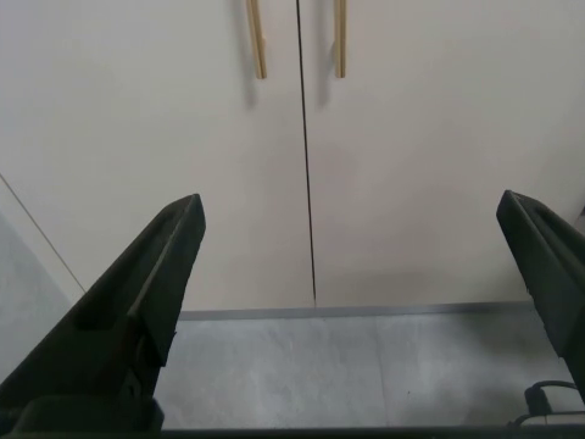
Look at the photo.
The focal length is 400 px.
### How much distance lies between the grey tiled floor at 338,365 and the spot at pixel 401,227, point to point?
0.309 m.

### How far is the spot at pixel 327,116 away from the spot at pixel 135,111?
0.200 m.

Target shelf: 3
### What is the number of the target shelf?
The target shelf is number 3.

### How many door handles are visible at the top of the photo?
Two handles.

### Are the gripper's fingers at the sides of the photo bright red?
No, they are dark grey or black.

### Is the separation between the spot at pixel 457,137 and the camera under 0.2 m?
No.

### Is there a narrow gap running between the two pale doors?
Yes, there is.

